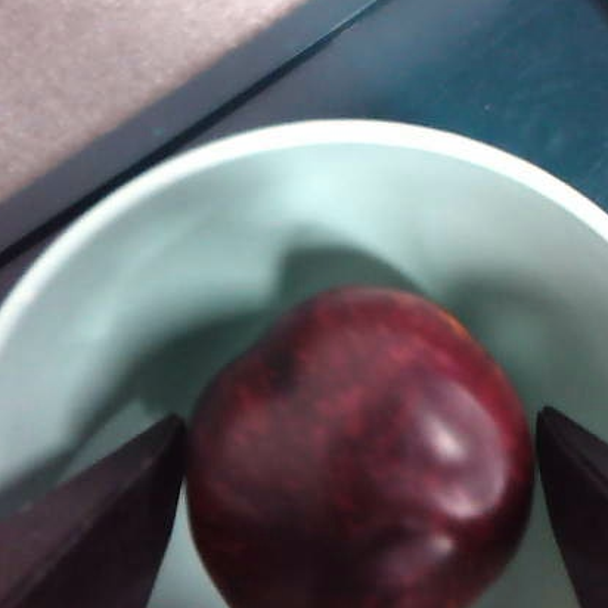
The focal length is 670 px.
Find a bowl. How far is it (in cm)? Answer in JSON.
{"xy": [167, 279], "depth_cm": 12.6}
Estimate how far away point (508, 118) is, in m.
0.178
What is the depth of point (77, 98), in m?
0.163
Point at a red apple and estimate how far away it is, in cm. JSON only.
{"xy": [360, 452], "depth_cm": 9.4}
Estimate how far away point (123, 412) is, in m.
0.129
